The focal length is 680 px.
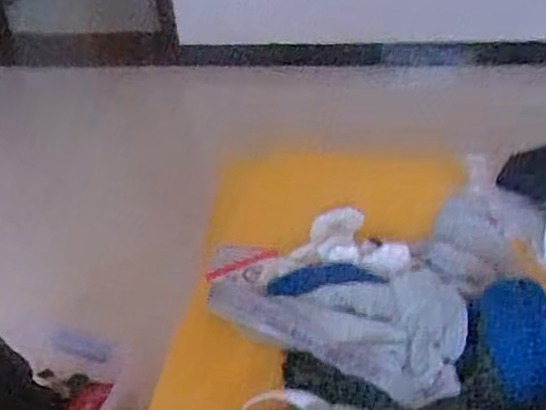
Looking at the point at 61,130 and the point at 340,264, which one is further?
the point at 61,130

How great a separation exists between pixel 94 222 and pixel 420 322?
0.870m

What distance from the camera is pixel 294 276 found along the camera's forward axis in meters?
0.839

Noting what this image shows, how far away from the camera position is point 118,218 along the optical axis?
55.54 inches

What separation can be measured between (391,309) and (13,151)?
37.57 inches

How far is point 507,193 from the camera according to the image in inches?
37.64

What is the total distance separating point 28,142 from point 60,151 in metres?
0.068

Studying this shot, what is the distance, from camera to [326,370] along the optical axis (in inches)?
28.95

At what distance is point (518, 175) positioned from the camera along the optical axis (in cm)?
95.6

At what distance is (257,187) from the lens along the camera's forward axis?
1.343 m

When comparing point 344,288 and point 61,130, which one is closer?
point 344,288

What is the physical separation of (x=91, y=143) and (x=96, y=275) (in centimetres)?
27.7

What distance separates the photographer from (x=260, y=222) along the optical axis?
1.358 m

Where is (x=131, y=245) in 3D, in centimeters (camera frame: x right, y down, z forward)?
(-29.7, 8.4, 140.4)

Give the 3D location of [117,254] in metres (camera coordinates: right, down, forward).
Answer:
(-0.327, 0.103, 1.404)

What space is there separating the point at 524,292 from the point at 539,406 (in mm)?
117

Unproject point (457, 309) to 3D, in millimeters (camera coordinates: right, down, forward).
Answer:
(193, 110, 730)

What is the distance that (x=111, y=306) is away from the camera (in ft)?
4.582

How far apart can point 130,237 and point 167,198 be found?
11.5 cm

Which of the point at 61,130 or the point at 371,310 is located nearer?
the point at 371,310

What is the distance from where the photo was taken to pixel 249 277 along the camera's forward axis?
35.52 inches
